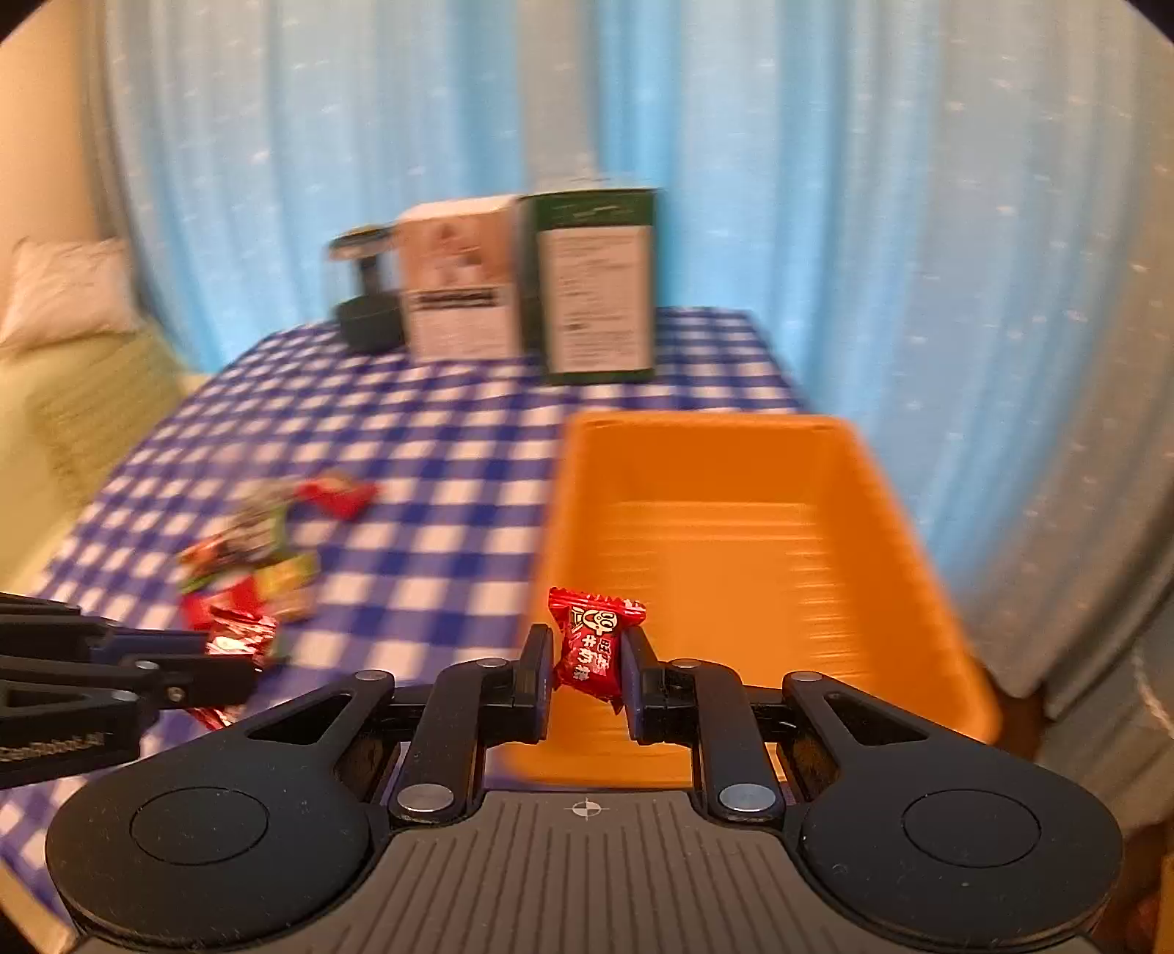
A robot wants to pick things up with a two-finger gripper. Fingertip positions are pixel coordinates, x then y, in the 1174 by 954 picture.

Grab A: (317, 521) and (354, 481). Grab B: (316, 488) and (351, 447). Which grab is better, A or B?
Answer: A

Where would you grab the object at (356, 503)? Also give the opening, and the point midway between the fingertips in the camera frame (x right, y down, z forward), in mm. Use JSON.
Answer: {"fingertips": [[310, 526], [362, 477]], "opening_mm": 68, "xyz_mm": [-203, -7, 421]}

